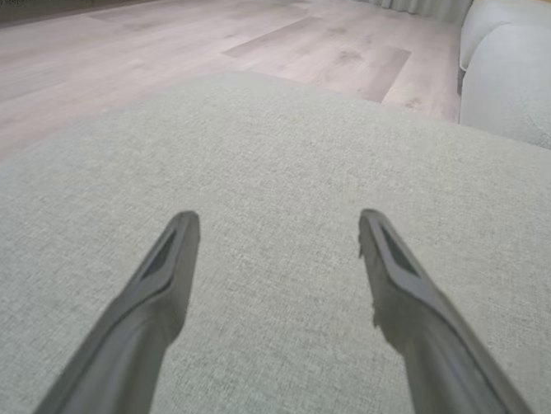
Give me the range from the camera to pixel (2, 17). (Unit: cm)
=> 168.0 cm.
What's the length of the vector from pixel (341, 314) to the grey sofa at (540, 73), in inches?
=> That's roughly 32.5 in.
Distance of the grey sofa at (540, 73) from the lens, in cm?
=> Roughly 78.0 cm from the viewpoint.
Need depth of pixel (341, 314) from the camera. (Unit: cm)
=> About 20.7 cm from the camera.
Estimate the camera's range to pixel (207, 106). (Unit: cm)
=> Roughly 39.8 cm from the viewpoint.
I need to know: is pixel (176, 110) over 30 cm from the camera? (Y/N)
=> Y
